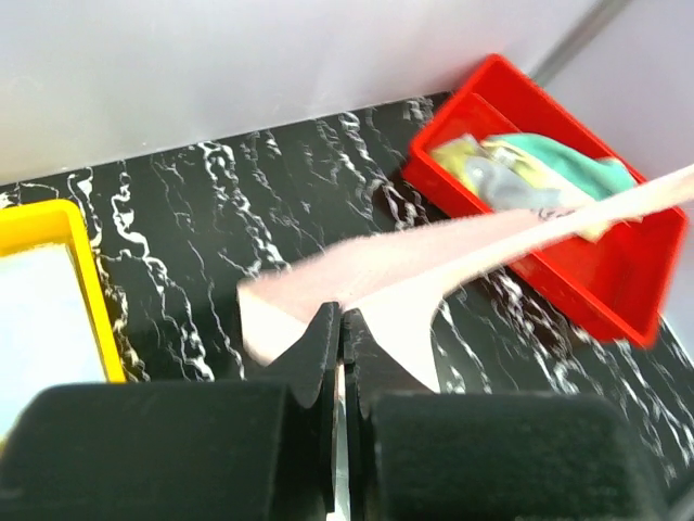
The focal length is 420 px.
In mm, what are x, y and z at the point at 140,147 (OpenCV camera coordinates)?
(-258, -146, 521)

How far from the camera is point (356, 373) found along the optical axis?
8.6 cm

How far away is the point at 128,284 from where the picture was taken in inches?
18.77

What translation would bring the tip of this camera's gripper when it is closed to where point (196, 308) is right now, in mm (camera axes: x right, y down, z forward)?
(-175, 32, 342)

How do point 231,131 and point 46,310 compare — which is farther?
point 231,131

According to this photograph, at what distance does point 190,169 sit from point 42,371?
0.28 meters

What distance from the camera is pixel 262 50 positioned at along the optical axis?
46.6 cm

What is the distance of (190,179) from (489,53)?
1.723 feet

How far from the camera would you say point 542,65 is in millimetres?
809

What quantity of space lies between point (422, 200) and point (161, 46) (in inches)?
15.64

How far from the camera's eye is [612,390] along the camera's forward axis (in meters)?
0.64

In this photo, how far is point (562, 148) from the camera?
712 millimetres

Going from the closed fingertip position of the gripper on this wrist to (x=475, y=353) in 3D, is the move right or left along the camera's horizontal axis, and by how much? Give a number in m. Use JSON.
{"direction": "right", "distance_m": 0.178}

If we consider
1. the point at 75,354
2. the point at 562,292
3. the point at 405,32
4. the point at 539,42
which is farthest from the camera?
the point at 539,42

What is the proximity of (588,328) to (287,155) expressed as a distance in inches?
20.37

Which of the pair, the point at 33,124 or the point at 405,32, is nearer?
the point at 33,124

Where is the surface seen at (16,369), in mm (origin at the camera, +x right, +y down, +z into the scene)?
(-319, 101, 402)

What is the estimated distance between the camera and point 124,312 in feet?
1.53

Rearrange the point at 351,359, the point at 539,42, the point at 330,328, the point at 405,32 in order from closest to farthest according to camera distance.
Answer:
the point at 351,359 < the point at 330,328 < the point at 405,32 < the point at 539,42

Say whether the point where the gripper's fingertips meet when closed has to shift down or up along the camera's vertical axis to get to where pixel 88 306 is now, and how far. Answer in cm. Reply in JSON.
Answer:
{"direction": "down", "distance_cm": 2.5}

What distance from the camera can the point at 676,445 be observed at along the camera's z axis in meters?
0.64

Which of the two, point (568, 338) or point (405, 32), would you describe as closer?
point (405, 32)

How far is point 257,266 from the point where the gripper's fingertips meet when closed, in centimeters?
39.8

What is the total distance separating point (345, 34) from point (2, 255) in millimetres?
448

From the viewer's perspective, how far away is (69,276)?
0.44 m

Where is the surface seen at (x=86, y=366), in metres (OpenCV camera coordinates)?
(-0.260, 0.101, 0.415)

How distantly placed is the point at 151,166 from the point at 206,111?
101 millimetres
